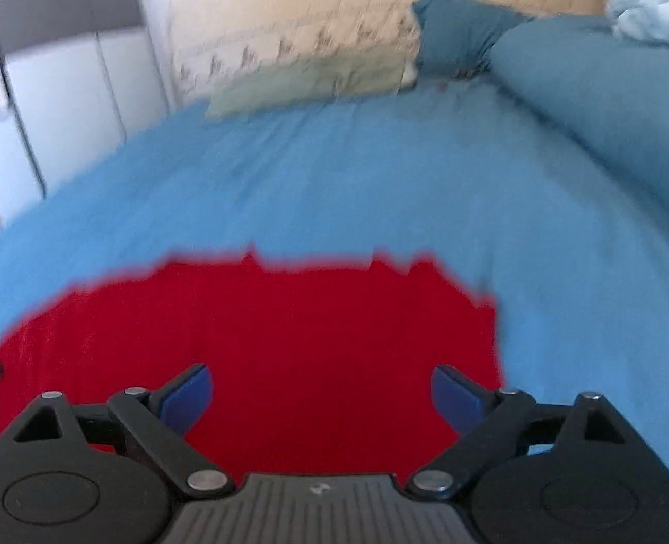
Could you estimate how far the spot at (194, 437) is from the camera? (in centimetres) Roughly 18.2 centimetres
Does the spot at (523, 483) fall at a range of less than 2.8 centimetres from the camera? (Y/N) N
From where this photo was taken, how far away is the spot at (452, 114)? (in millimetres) Roughly 715 millimetres
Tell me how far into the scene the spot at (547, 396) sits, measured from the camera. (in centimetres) Roughly 17.2 centimetres
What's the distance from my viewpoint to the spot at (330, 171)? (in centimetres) Roughly 51.5 centimetres
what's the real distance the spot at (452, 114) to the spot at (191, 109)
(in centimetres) Roughly 108.1 centimetres
